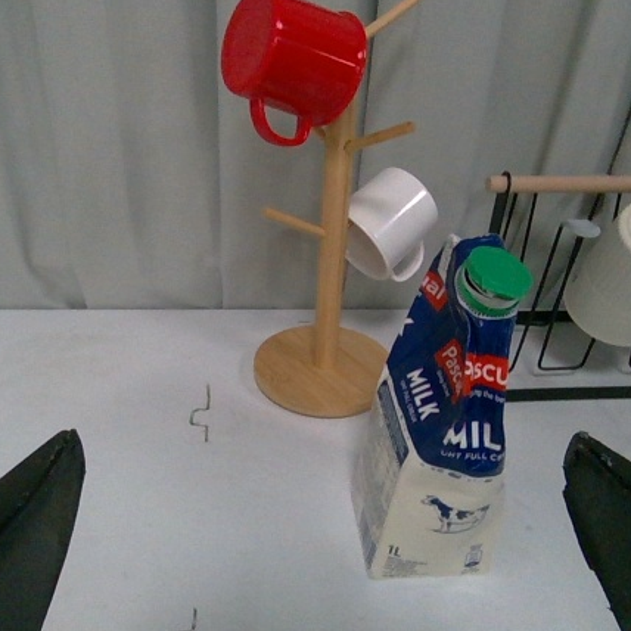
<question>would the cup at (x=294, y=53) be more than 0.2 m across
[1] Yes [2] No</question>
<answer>2</answer>
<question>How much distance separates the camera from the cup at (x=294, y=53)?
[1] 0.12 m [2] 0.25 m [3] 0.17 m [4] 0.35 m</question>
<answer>4</answer>
